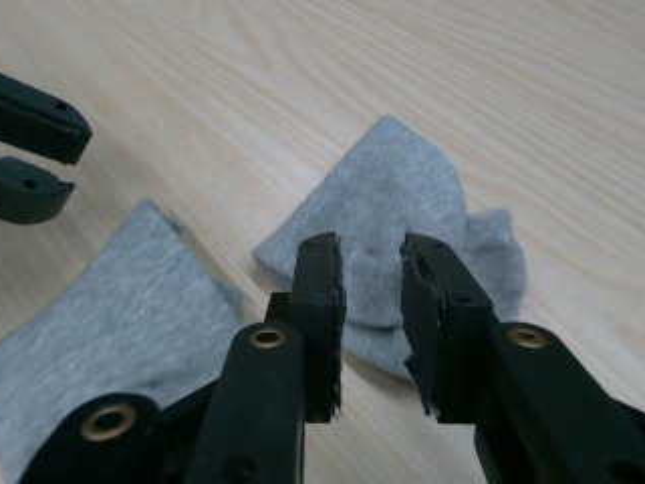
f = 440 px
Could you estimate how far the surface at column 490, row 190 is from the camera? 20 cm.
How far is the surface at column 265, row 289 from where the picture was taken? 17 cm.
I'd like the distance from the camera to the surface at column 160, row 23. 26 cm.
